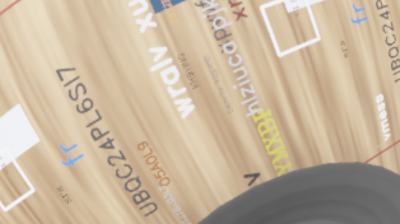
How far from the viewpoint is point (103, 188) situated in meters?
0.15

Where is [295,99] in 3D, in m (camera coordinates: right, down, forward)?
(0.050, -0.007, 0.157)

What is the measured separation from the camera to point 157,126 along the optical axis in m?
0.15

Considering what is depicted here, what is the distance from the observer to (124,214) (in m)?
0.16

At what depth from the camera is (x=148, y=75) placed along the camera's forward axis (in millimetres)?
143

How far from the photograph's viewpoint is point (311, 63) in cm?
15.4

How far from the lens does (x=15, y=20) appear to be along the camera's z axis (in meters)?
0.13

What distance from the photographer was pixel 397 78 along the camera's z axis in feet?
0.54

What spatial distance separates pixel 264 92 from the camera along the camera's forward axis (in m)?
0.15

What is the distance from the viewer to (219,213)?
0.14 metres

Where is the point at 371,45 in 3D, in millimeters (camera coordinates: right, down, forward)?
(97, -42, 157)

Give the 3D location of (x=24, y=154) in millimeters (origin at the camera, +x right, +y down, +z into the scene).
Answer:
(-91, 18, 141)
